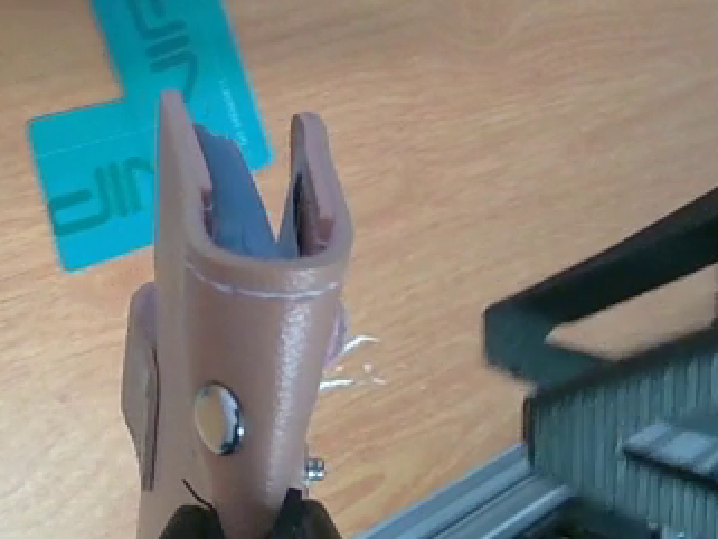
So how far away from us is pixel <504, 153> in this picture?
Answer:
0.450 metres.
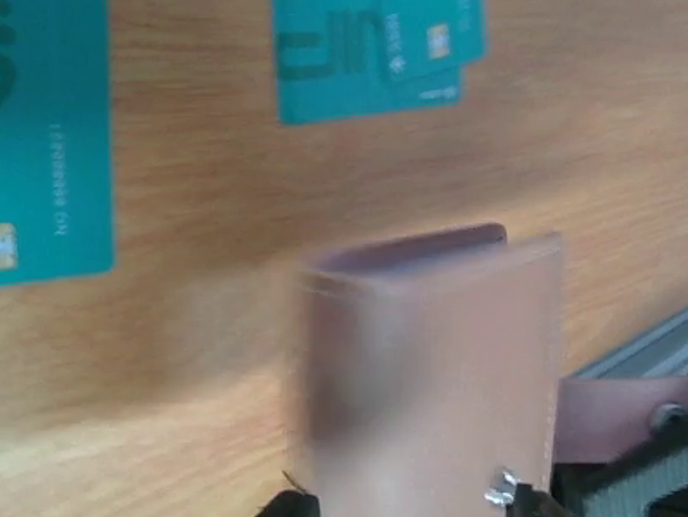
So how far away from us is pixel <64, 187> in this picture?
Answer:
0.172 metres.
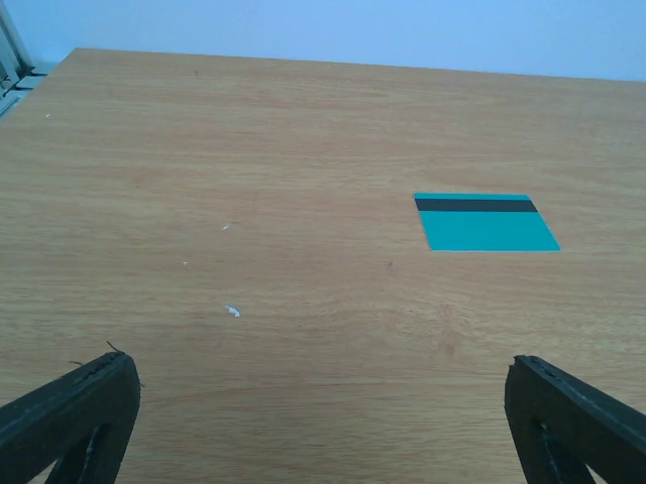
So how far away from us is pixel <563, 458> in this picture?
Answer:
0.079 metres.
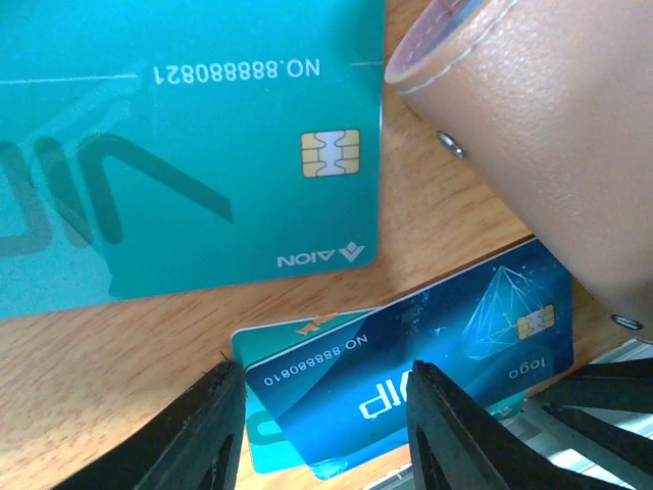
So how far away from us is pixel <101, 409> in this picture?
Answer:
0.092 metres.
